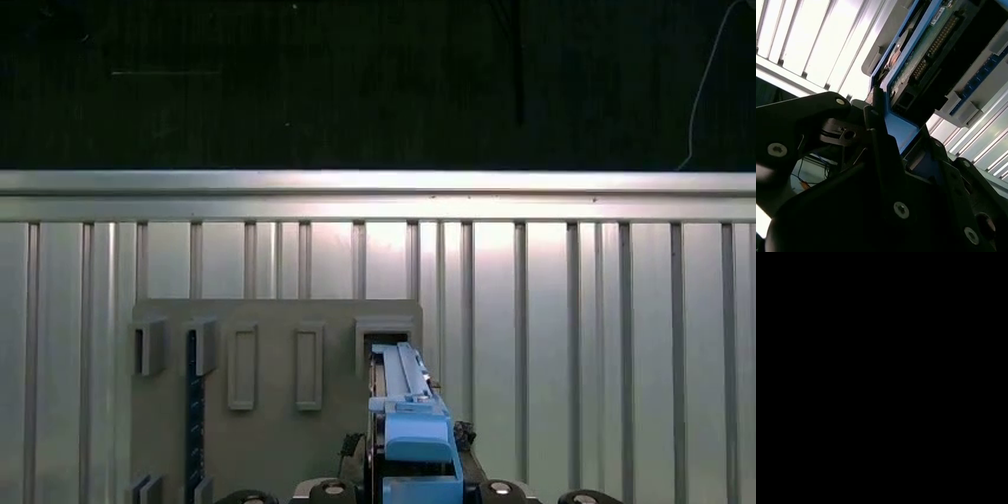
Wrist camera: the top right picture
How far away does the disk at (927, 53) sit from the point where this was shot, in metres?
0.115 m
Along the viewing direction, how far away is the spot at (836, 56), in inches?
12.5 in
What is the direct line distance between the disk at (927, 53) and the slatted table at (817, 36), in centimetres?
24.1 cm
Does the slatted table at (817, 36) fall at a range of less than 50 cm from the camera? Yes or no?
yes
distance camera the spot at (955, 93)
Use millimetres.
326 mm
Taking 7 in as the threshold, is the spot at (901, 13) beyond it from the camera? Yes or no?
yes
